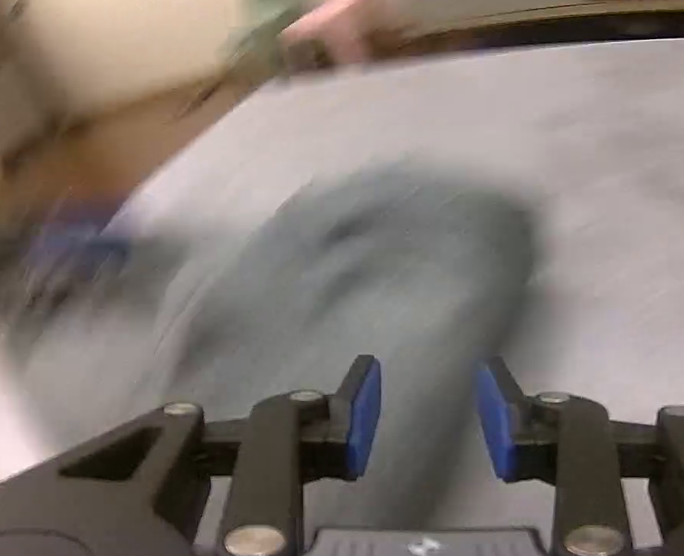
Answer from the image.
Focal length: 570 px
Operator: Depth comparison between the spot at 583,192 and the spot at 220,34: which is farther? Reply in plain English.
Robot: That's the spot at 220,34.
Operator: Checking: how far is the spot at 270,11 from my camera right now? A rough figure will do. Reply in plain English.
Robot: Looks like 249 cm.
Operator: What's the spatial distance between the spot at 639,247 and the spot at 270,11? A rough figure will do. Reply in plain English.
Robot: Roughly 265 cm.
Operator: Of the two, the spot at 639,247 and the spot at 224,162, which is closest to the camera? Reply in plain English.
Robot: That's the spot at 639,247.
